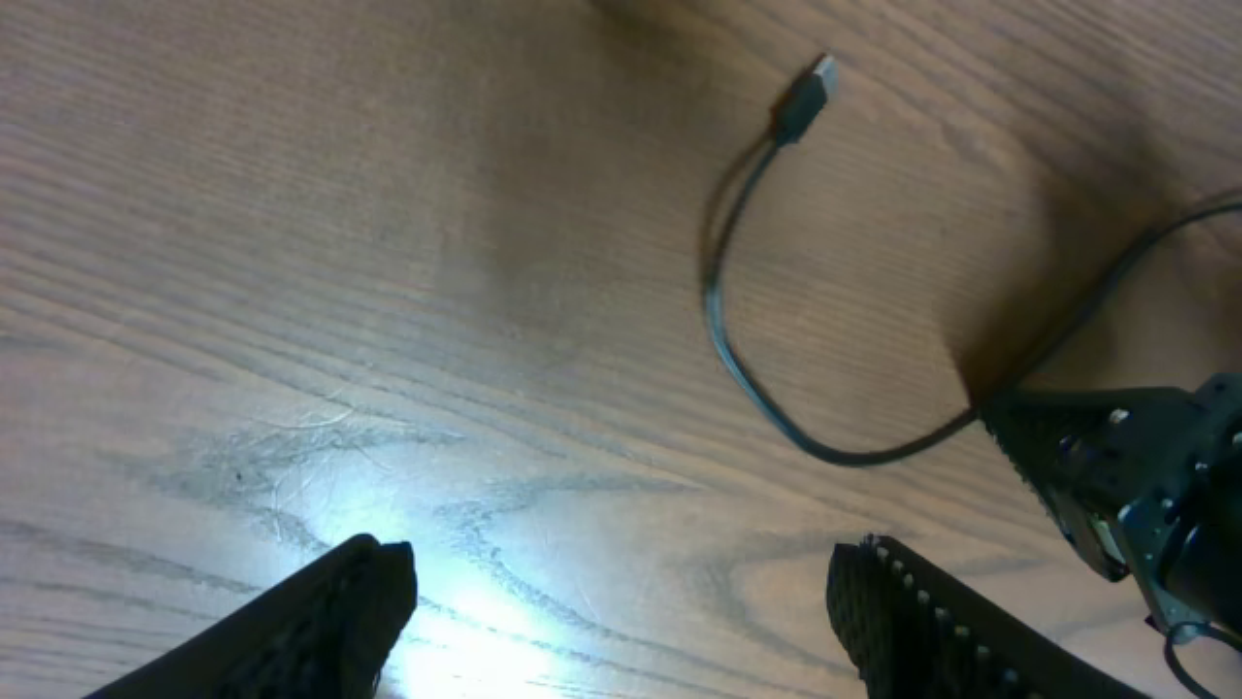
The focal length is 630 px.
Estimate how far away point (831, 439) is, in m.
0.294
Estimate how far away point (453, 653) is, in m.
0.262
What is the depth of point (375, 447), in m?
0.249
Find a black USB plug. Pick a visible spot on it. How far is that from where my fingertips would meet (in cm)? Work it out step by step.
Where the fingertips would meet: pixel (619, 574), depth: about 9.5 cm
Black USB plug: pixel (800, 105), depth: about 27.6 cm
Ahead = object depth - fingertip depth = 27.6 - 9.5 = 18.1 cm
Right of the fingertips: about 7.8 cm
Down from the fingertips: about -14.1 cm
Distance = sqrt(ahead^2 + right^2 + down^2) = sqrt(18.1^2 + 7.8^2 + (-14.1)^2) = 24.2 cm
